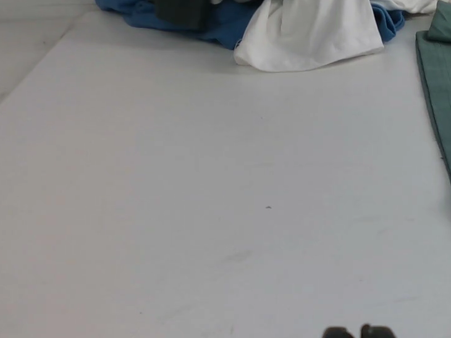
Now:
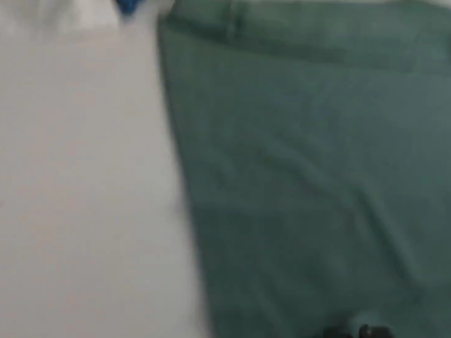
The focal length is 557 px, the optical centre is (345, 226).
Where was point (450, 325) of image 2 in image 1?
out of view
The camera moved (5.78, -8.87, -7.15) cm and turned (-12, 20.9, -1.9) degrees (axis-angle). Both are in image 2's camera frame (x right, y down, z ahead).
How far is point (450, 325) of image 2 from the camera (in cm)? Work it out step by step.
Same point in image 1: out of view, so can't triangulate
Estimated depth ≈ 40.9 cm
